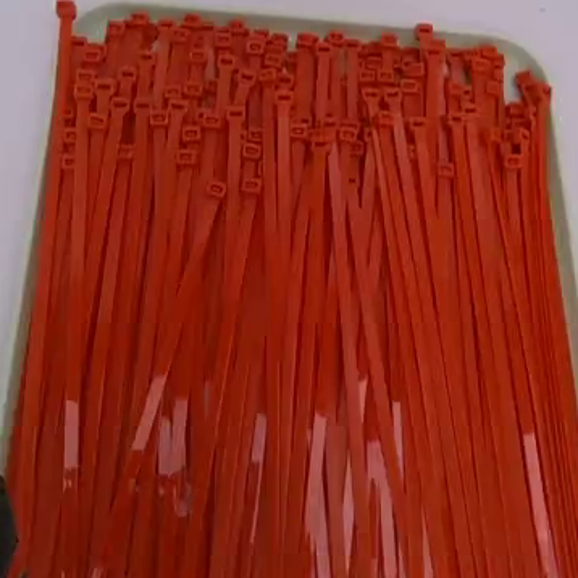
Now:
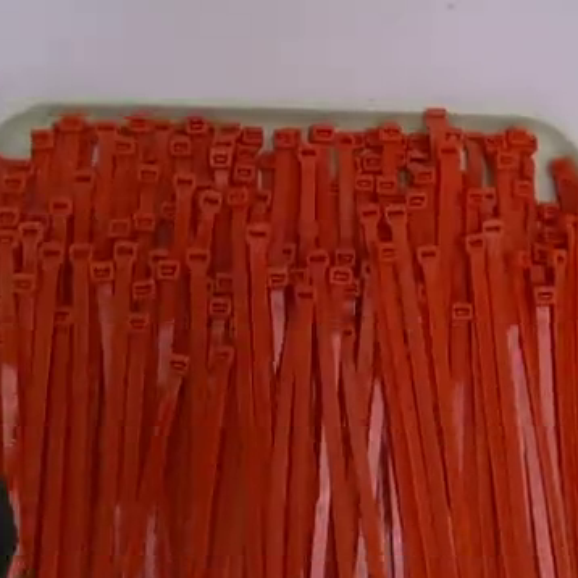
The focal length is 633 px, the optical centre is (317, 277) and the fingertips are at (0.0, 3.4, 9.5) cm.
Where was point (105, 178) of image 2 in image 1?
[164, 57]
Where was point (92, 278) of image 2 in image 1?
[151, 123]
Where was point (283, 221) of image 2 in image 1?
[302, 100]
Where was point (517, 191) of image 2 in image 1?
[489, 89]
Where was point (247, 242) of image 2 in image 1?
[275, 104]
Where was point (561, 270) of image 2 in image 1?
[525, 145]
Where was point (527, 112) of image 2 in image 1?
[496, 34]
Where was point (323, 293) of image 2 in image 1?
[334, 145]
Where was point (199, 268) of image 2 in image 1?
[236, 122]
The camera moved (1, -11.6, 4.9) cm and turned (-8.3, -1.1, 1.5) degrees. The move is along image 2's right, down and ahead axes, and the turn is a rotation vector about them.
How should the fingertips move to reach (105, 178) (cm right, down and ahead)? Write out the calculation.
Match in image 1: (164, 57)
Lens distortion: small
Corrected for the turn = (164, 57) rotated by (8.3, 1.1, -1.5) degrees = (160, -46)
Parallax in y = -46 - 178 = -224 px
Pixels from centre = -46 - 277 = -323 px
Depth = (focal length * move down - pixels from centre * move ahead) / parallax = (633 * (-11.6) - (-323) * 4.9) / (-224) = (-7342.8 - (-1582.7)) / (-224) = -5760.1 / (-224) = 25.7 cm
Right of the camera = (x - centre x) * depth / focal length = (105 - 317) * 25.7 / 633 = -8.6 cm
Down from the camera = (y - centre y) * depth / focal length = (178 - 277) * 25.7 / 633 = -4.0 cm
From the fingertips = (right, down, depth) - fingertips = (-8.6, -4.0, 25.7) - (0.0, 3.4, 9.5) = (-8.6, -7.4, 16.2) cm
Is that point where the fingertips would close? no
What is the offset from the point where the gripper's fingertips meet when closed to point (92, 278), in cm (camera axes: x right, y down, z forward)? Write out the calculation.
Match in image 1: (151, 123)
Lens distortion: small
Corrected for the turn = (151, 123) rotated by (8.3, 1.1, -1.5) degrees = (151, 27)
Parallax in y = 27 - 278 = -251 px
Pixels from centre = 27 - 277 = -250 px
Depth = (focal length * move down - pixels from centre * move ahead) / parallax = (633 * (-11.6) - (-250) * 4.9) / (-251) = (-7342.8 - (-1225)) / (-251) = -6117.8 / (-251) = 24.4 cm
Right of the camera = (x - centre x) * depth / focal length = (92 - 317) * 24.4 / 633 = -8.7 cm
Down from the camera = (y - centre y) * depth / focal length = (278 - 277) * 24.4 / 633 = 0.0 cm
From the fingertips = (right, down, depth) - fingertips = (-8.7, 0.0, 24.4) - (0.0, 3.4, 9.5) = (-8.7, -3.4, 14.9) cm
Is that point where the fingertips would close? no
